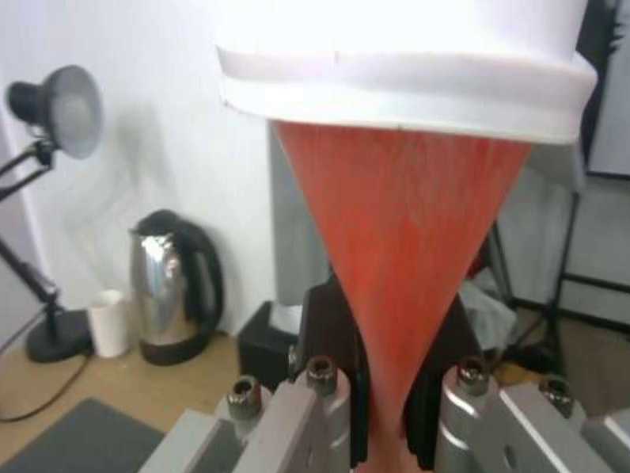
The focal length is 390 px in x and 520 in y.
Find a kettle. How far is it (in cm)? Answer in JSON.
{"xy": [179, 295], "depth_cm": 79.2}
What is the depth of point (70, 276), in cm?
112.6
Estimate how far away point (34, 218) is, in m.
1.11
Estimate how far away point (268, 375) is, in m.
0.74
